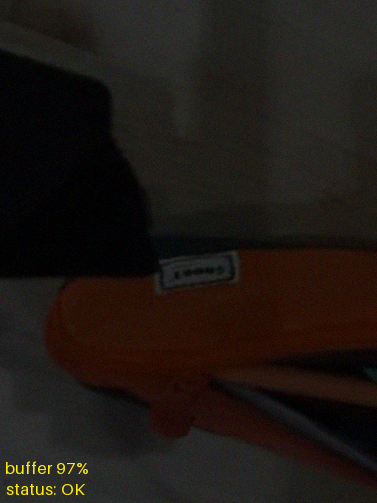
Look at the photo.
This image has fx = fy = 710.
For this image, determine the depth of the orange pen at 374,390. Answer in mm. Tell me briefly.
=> The depth is 266 mm.
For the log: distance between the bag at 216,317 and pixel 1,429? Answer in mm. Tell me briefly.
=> 152 mm
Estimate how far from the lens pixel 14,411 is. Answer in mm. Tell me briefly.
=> About 362 mm from the camera.
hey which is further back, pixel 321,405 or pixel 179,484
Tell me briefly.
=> I think pixel 179,484.
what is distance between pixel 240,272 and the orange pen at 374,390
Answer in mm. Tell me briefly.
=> That's roughly 76 mm.
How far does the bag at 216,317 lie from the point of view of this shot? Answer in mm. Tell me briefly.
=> Its depth is about 279 mm.
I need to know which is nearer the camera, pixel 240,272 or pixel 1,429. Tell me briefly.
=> Should be pixel 240,272.
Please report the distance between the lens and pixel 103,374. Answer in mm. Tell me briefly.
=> Maybe 278 mm.
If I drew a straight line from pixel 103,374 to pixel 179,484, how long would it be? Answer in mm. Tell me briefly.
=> ~124 mm
